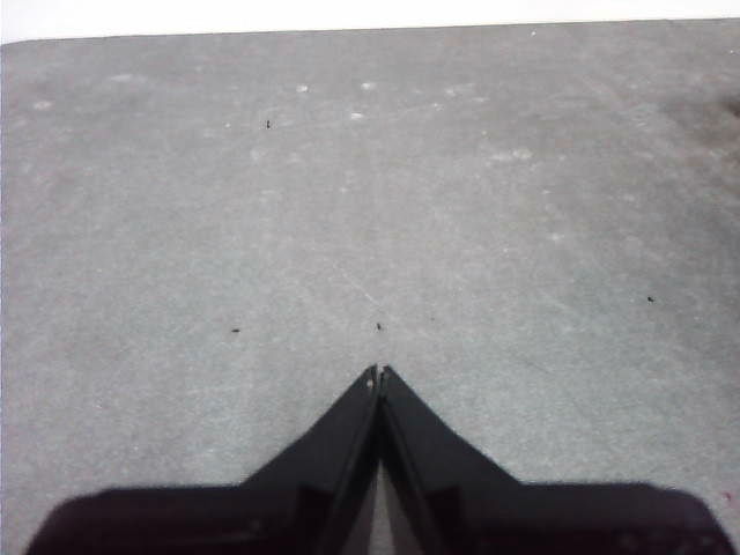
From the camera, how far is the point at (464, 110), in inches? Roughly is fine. That's 19 in.
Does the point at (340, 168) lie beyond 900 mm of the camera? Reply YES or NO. NO.
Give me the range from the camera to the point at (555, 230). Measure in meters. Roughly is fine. I'd estimate 0.33 m.
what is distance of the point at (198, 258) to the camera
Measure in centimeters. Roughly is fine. It's about 31 cm away.
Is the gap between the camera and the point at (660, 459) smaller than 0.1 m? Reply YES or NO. NO.
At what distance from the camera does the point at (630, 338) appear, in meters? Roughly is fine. The depth is 0.26 m.
